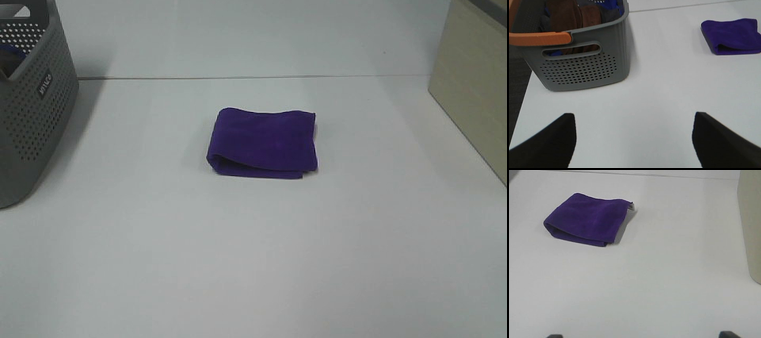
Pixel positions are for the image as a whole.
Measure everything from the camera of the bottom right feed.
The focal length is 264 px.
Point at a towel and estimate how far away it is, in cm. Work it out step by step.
Pixel: (586, 219)
Edges: (550, 214), (626, 225)
Apparent size = √((626 − 550)² + (225 − 214)²) = 77 px
Real size ≈ 17.5 cm
Depth = focal length × real size ÷ apparent size = 264 × 17.5 ÷ 77 = 60.0 cm
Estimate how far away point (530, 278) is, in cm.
55.6
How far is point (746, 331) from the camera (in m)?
0.45
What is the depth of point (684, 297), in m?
0.50
